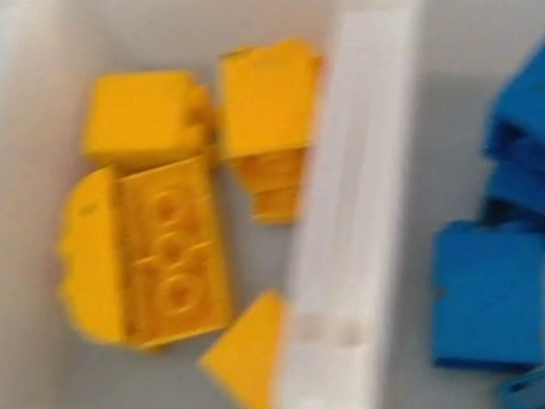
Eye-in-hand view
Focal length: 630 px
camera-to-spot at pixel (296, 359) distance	5.6 inches
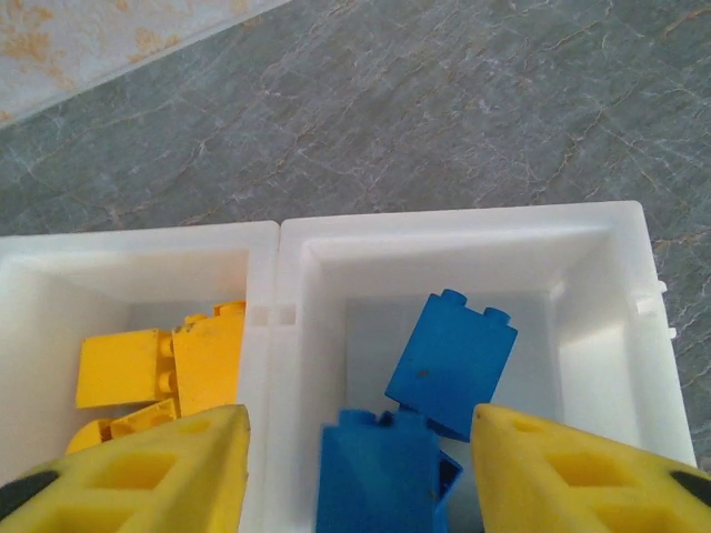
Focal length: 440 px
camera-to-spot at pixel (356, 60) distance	10.8 inches
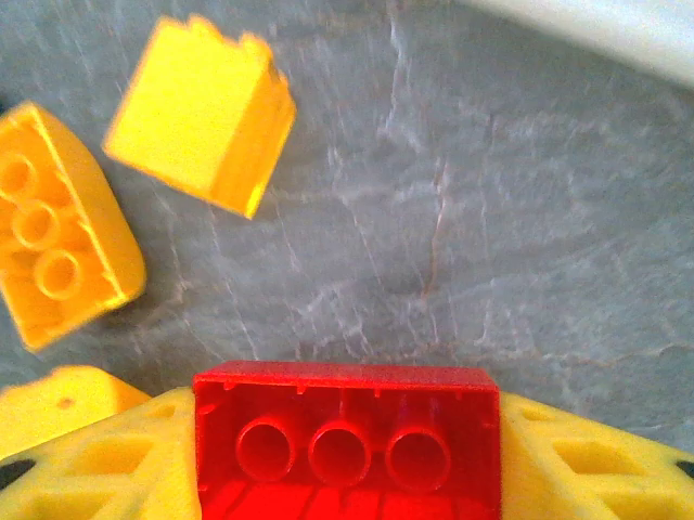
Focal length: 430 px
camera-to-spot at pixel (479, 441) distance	3.4 inches
